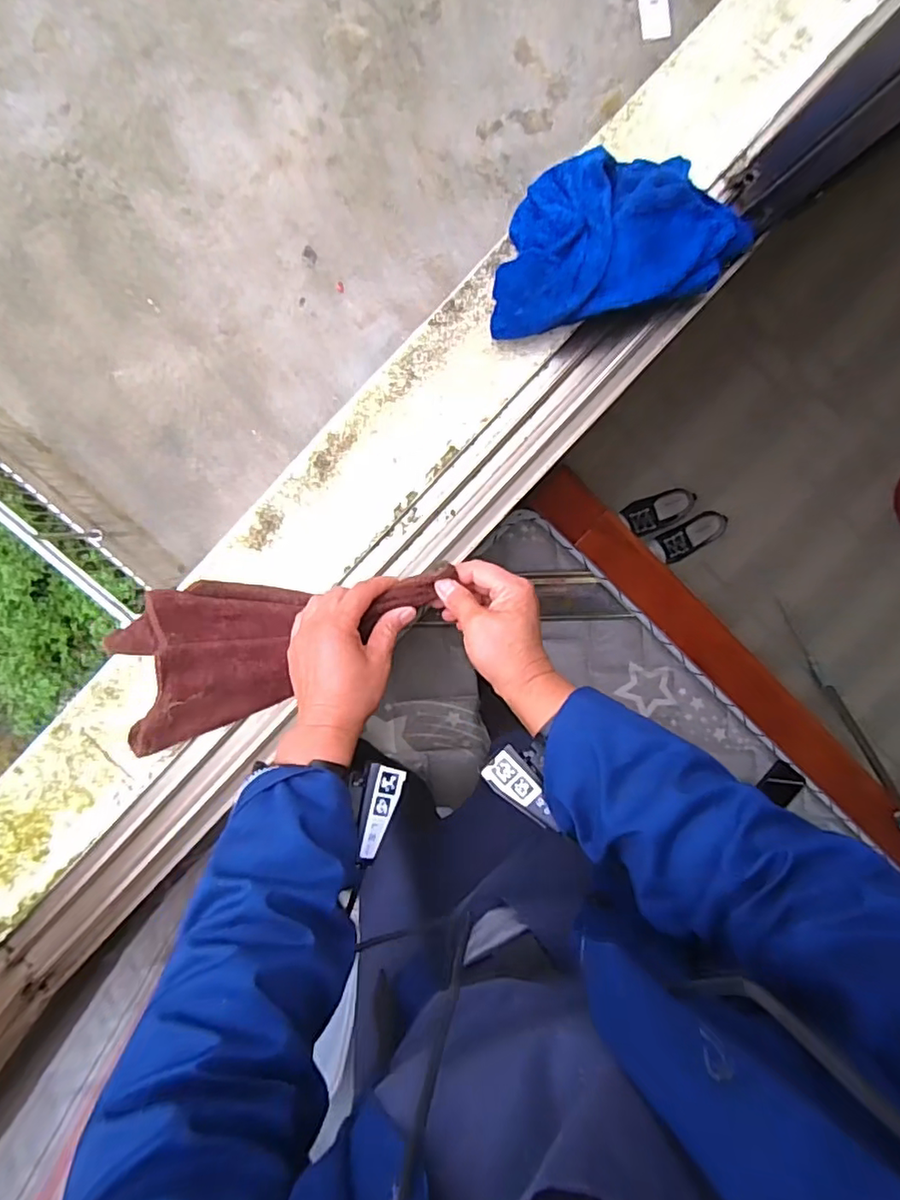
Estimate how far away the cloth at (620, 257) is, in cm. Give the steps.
Edge pixels: (492, 295), (753, 232)
Actual size ≈ 22.8 cm
Apparent size = sqrt((753 - 492)^2 + (295 - 232)^2) = 268 px
Focal length ≈ 590 px
Depth = focal length * actual size / apparent size = 590 * 22.8 / 268 = 50.2 cm
